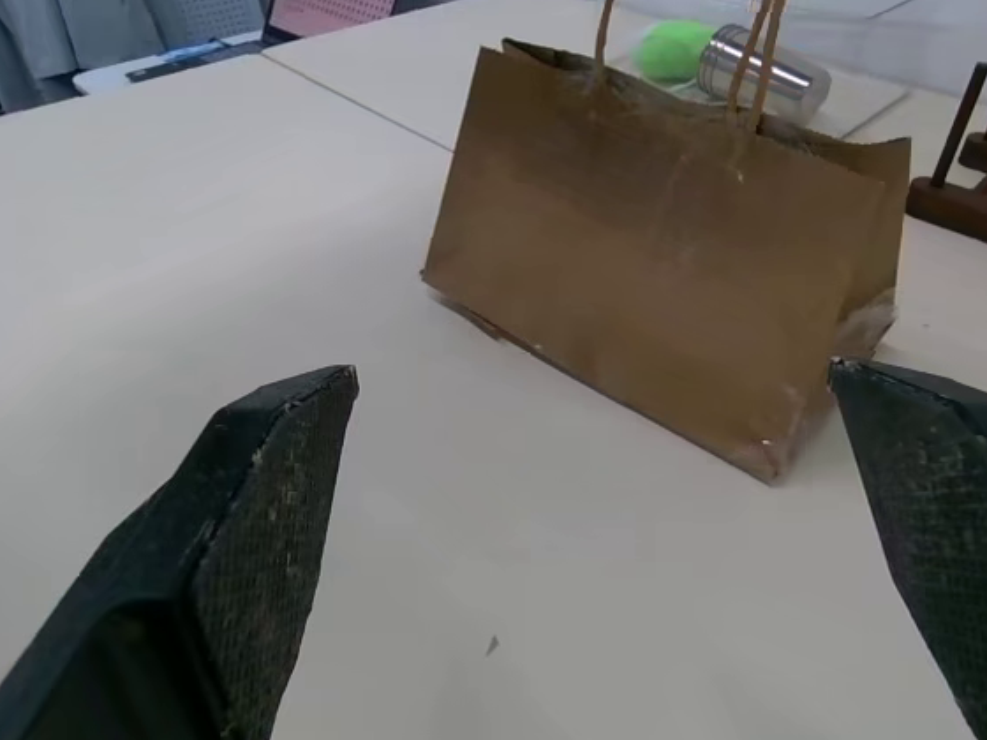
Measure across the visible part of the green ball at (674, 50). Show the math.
True size ≈ 5.3 cm
Opposite edges: (645, 38), (699, 61)
Apparent size = sqrt((699 - 645)^2 + (61 - 38)^2) = 59 px
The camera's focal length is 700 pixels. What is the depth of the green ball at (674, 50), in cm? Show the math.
Distance = focal length * true size / apparent size = 700 * 5.3 / 59 = 62.9 cm
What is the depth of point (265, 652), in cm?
7.0
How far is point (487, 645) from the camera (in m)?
0.223
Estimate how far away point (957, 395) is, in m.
0.078
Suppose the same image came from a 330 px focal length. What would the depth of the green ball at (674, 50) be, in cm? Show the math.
Distance = focal length * true size / apparent size = 330 * 5.3 / 59 = 29.6 cm
